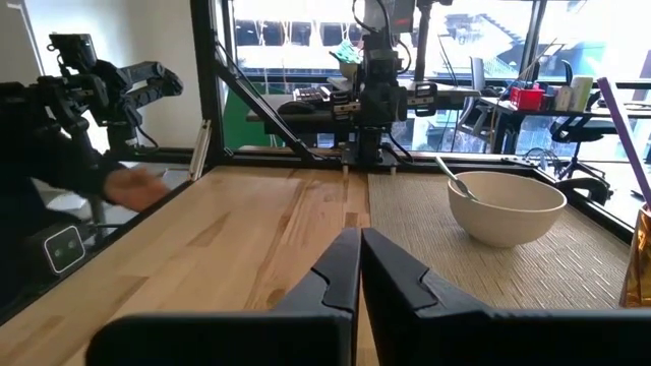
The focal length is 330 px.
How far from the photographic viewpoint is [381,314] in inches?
3.12

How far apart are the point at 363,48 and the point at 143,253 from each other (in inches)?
18.99

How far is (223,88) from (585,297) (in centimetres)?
75.2

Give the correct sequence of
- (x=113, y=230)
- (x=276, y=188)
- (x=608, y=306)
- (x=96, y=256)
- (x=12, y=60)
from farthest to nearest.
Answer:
(x=12, y=60), (x=276, y=188), (x=113, y=230), (x=96, y=256), (x=608, y=306)

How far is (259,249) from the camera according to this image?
45.3cm

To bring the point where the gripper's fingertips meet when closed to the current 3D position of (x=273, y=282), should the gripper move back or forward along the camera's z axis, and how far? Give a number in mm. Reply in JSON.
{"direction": "forward", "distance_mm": 279}

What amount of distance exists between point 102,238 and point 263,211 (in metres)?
0.23

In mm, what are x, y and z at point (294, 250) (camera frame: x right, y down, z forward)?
(-49, 89, 451)

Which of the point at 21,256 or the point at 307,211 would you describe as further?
the point at 307,211

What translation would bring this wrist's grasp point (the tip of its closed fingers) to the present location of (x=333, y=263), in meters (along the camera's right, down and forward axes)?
(-0.010, 0.000, -0.031)

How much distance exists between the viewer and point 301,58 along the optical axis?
10.807 ft

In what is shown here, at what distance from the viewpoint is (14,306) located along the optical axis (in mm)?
336

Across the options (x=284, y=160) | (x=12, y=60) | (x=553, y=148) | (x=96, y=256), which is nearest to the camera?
(x=96, y=256)

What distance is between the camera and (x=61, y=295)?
0.36 m

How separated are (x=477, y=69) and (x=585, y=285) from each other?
2944 millimetres

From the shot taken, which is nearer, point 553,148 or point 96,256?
point 96,256

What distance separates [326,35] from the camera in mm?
3208

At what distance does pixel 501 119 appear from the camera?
8.111 ft

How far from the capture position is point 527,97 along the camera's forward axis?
206.4 cm

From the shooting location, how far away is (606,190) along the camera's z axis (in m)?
0.60

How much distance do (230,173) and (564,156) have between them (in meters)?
3.49

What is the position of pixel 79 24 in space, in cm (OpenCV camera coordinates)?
(-186.3, -118.8, 243.0)

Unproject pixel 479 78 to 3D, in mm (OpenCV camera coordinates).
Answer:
(1308, -933, 2896)

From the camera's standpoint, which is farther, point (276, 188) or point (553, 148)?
point (553, 148)

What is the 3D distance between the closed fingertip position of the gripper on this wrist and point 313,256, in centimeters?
33.9

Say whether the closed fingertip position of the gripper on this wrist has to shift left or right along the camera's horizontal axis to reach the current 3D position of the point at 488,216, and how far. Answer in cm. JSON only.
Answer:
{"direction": "right", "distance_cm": 19.1}

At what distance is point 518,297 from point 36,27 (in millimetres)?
3012
